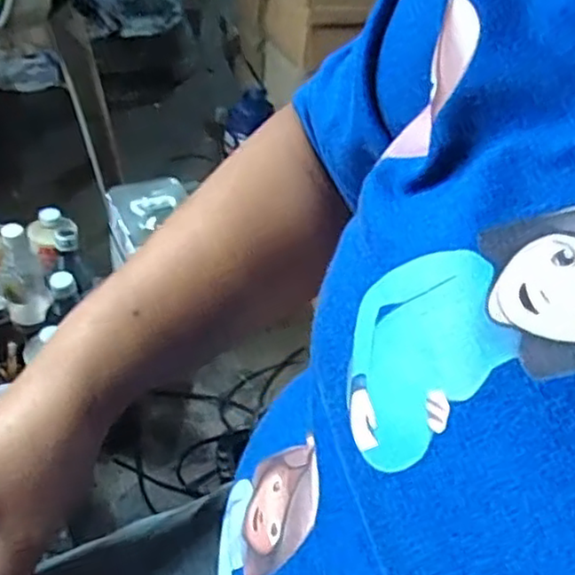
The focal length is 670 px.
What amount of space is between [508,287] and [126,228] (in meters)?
0.761

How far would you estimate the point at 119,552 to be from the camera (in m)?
0.338

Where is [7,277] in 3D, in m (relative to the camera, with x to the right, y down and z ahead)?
(-0.408, -0.015, 0.946)

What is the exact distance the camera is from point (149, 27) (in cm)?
158.1

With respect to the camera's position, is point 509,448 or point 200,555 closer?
point 509,448

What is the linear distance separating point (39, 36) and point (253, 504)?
35.85 inches

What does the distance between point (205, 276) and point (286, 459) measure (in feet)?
0.350

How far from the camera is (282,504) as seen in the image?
0.229 meters

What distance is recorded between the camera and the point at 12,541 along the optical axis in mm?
272

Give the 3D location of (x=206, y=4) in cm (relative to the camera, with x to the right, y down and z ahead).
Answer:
(-24.9, -85.5, 198.9)

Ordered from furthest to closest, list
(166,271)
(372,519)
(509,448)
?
(166,271)
(372,519)
(509,448)

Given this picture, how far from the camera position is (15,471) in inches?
10.75

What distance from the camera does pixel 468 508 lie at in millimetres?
149

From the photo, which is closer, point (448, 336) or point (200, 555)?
point (448, 336)

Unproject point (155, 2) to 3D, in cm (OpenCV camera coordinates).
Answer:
(-32.5, -69.8, 159.9)

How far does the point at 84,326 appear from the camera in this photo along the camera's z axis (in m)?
0.303

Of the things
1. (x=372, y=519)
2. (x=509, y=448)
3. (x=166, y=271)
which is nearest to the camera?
(x=509, y=448)

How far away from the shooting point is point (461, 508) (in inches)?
5.92

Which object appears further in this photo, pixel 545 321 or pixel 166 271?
pixel 166 271

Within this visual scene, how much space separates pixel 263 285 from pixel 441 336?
170 millimetres

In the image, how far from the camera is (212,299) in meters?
0.318

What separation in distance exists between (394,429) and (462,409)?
20 millimetres

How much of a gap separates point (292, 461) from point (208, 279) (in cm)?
10.8
